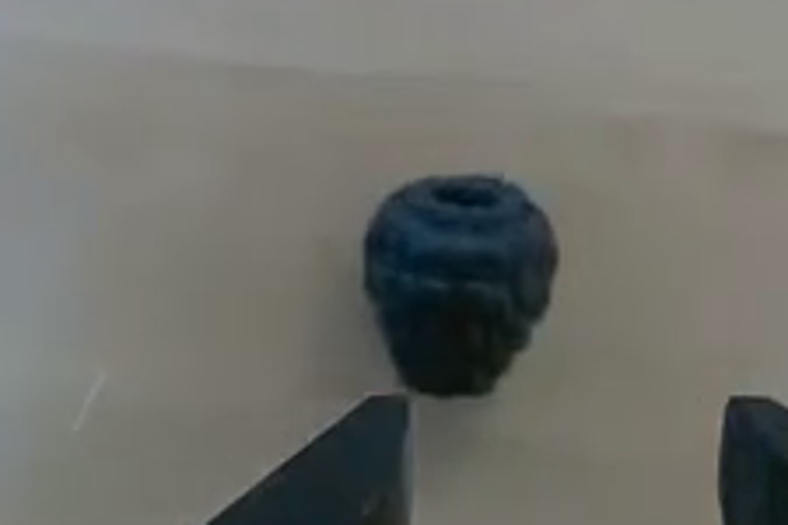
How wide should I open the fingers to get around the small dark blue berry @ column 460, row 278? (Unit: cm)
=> approx. 2.2 cm
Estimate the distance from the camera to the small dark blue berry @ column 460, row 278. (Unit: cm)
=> approx. 13.0 cm
